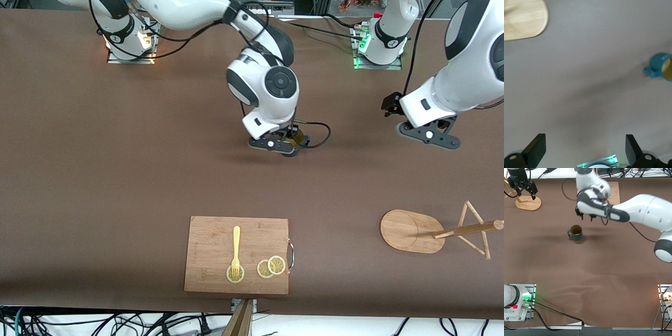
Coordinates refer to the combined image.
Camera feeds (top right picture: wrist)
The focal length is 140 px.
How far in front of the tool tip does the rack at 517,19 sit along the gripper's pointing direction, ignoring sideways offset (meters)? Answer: Approximately 0.279 m.
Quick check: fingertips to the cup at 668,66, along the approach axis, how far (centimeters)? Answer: Close to 31.6 cm.
